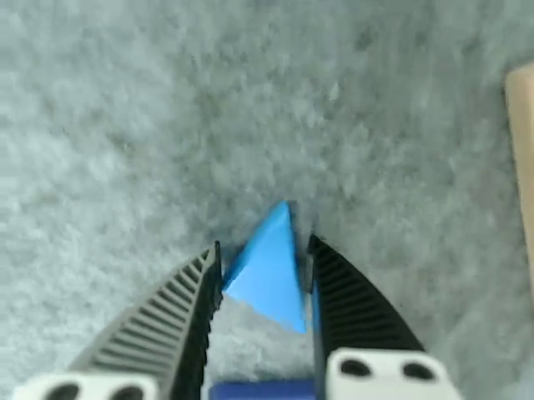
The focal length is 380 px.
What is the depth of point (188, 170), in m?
0.110
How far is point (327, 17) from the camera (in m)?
0.095
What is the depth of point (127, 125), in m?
0.104
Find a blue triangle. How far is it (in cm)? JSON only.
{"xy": [262, 277], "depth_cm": 11.7}
